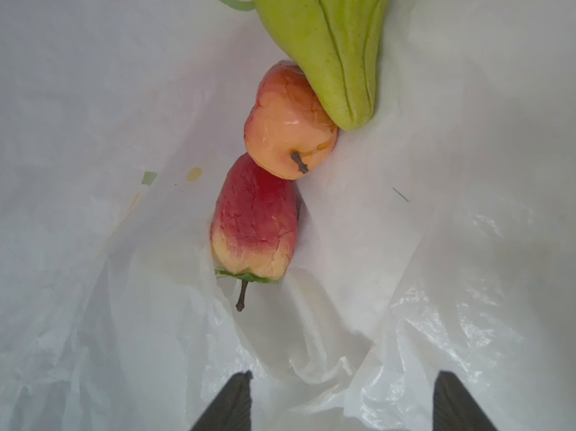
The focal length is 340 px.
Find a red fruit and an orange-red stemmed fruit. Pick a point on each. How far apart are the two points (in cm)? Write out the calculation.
Red fruit: pixel (255, 217), depth ≈ 18.3 cm
Orange-red stemmed fruit: pixel (287, 126), depth ≈ 16.6 cm
Offset across the image ≈ 4.6 cm
Depth offset = 18.3 - 16.6 = 1.7 cm
Straight-line distance = √(offset across the image² + depth offset²) = √(4.6² + 1.7²) = 4.9 cm
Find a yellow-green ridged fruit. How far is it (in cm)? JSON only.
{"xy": [321, 10], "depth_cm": 14.0}
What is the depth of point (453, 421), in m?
0.071
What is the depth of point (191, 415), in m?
0.243
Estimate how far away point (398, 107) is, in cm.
15.6
